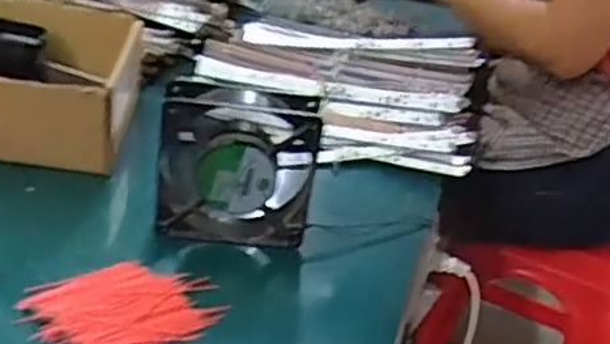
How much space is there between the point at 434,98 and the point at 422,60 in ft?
0.507

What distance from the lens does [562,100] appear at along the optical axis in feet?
3.581

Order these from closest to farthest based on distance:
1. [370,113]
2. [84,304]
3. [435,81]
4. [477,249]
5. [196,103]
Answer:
1. [84,304]
2. [196,103]
3. [370,113]
4. [435,81]
5. [477,249]

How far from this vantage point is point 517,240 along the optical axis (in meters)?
1.253

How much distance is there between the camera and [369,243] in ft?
2.164

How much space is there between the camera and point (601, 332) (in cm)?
126.2

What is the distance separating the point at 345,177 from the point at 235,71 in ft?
0.757

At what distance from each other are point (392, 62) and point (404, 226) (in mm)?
348

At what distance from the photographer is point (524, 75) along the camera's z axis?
1.157 meters

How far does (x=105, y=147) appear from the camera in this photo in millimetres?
687

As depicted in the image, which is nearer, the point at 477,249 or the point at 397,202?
the point at 397,202

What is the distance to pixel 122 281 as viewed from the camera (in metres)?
0.539

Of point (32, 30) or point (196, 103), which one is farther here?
point (32, 30)

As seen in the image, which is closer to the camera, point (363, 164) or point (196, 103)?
point (196, 103)

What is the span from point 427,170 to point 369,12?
50.8cm

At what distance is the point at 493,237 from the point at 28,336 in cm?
88.2

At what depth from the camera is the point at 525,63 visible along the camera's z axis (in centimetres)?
118.3

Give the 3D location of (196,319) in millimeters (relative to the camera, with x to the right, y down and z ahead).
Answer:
(-75, 102, 533)

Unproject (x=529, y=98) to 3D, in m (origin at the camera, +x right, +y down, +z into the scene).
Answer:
(0.317, -0.101, 1.120)

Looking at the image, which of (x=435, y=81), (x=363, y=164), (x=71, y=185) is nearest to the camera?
(x=71, y=185)

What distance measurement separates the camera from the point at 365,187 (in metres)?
0.730

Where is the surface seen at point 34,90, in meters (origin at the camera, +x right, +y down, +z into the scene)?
(-0.220, -0.065, 0.644)

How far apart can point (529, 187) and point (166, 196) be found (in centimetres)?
69.2
